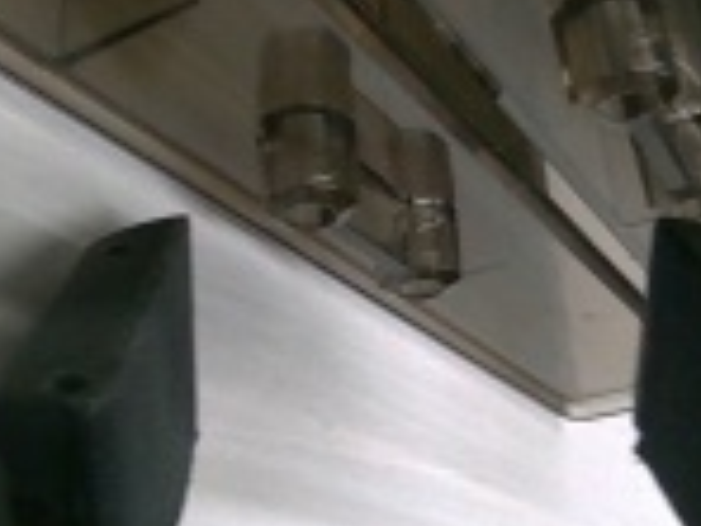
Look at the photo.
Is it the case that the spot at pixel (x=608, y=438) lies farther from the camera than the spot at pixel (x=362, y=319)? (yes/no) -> Yes
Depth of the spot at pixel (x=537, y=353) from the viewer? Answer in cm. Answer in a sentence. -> It's roughly 19.1 cm from the lens.
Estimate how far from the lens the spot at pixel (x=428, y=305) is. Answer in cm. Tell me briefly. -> About 16.7 cm.
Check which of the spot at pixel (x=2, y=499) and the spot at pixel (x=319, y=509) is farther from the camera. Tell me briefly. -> Farther: the spot at pixel (x=319, y=509)
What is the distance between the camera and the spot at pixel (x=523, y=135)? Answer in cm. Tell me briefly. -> Depth: 11.9 cm.
